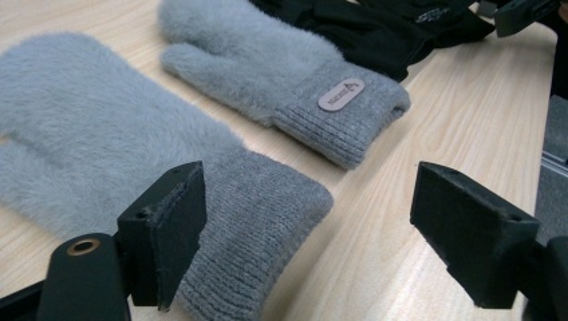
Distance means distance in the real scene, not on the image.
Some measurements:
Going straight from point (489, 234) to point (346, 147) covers 103mm.
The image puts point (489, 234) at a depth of 67mm.
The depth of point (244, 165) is 150mm.
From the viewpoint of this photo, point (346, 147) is 167mm away.
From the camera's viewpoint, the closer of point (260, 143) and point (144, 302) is point (144, 302).
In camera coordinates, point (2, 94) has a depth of 162mm.
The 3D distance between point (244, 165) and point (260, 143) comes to 46mm.
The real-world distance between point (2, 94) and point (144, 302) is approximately 171mm.
